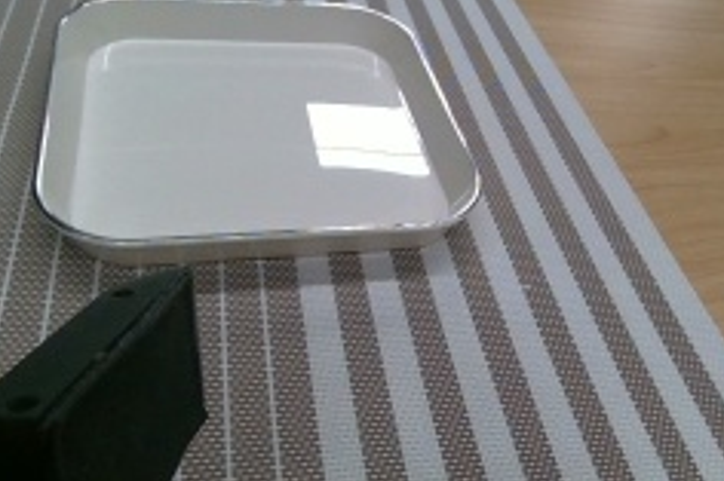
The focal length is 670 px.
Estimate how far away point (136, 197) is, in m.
0.234
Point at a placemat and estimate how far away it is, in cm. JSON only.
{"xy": [477, 461], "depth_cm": 19.1}
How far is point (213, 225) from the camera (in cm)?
23.2
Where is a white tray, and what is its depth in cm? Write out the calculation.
Pixel: (253, 136)
Opposite edges: (44, 130), (455, 130)
Size in pixels = 455 - 44 = 411 px
Real size ~ 15.4 cm
Distance from the camera = focal length * real size / size in pixels = 670 * 15.4 / 411 = 25.1 cm
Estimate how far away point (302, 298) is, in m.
0.219
